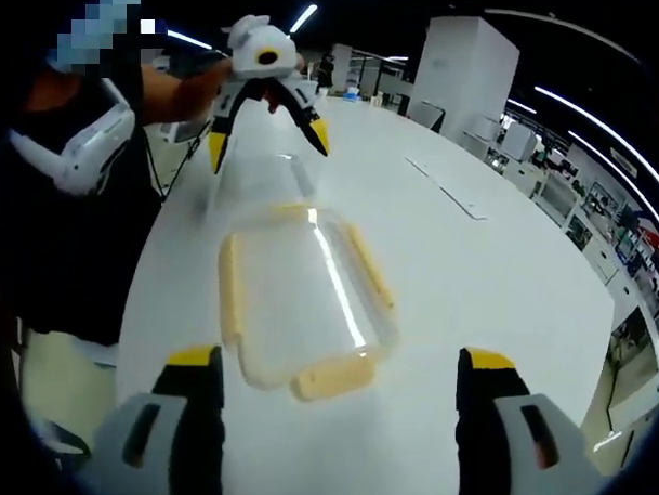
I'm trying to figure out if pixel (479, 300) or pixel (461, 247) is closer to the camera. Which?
pixel (479, 300)

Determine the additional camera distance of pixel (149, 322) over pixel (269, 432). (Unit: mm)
41

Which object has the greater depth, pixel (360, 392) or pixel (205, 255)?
pixel (205, 255)

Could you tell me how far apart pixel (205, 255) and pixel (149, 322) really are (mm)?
103

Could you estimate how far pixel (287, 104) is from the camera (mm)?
256

